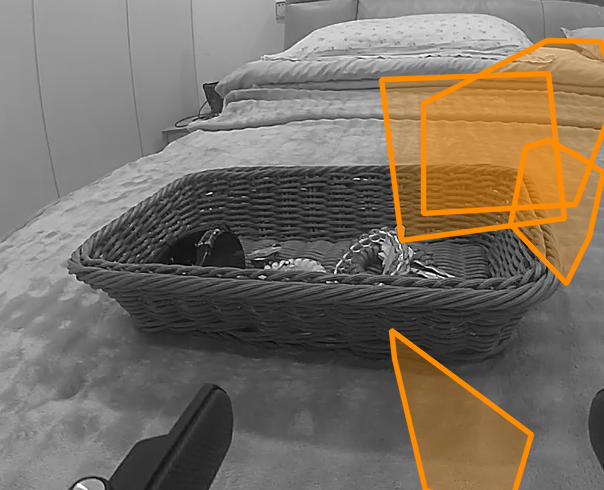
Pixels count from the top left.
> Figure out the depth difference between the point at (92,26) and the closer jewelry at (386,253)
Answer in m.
1.141 meters
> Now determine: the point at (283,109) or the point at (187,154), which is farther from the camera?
the point at (283,109)
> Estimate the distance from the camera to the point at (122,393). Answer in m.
0.250 meters
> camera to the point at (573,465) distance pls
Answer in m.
0.161 meters
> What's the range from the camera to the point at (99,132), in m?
1.556 meters
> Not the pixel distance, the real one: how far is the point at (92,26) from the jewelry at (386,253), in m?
1.590 meters
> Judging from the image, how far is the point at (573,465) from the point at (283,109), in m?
1.008 meters
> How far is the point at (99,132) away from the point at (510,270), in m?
1.604 meters
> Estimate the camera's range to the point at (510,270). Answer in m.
0.257 meters
